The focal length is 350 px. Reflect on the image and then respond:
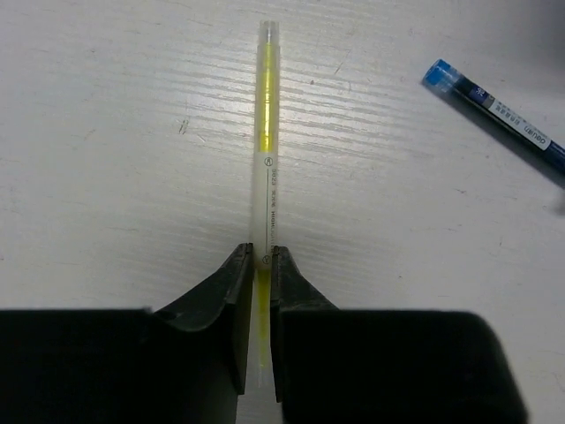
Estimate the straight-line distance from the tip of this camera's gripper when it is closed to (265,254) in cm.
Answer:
0.1

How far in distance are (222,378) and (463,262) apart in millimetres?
130

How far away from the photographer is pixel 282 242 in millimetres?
151

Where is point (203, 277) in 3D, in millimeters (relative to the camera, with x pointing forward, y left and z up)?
(151, 32, -27)

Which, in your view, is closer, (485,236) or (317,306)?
(317,306)

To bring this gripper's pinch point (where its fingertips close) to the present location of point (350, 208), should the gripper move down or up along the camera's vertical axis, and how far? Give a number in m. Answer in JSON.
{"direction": "up", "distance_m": 0.020}

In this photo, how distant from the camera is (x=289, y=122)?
0.147 meters

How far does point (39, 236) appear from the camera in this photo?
0.148 metres

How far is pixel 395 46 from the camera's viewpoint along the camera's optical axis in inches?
5.72

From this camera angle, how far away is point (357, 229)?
15.2 cm

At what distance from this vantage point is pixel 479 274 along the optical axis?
0.509ft

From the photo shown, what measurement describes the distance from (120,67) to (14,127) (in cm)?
5.1

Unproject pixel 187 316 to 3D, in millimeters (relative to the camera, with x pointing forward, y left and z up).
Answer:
(74, 19, -22)

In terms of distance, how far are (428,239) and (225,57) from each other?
117 mm

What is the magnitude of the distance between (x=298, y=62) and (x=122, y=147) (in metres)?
0.083

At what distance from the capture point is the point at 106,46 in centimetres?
14.2

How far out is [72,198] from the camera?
0.147 m

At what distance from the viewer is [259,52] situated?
0.472 feet

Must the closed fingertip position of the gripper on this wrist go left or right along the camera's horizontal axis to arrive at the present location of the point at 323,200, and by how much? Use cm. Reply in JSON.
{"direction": "right", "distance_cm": 2.6}

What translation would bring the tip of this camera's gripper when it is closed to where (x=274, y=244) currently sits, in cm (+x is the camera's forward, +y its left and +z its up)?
(0.1, -0.5, 0.4)

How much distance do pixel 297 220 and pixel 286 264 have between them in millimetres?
36

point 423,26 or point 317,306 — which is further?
point 423,26

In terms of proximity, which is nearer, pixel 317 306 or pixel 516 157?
pixel 317 306

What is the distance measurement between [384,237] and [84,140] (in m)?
0.135

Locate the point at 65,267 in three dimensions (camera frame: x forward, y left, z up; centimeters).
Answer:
(14.9, 9.1, -2.2)
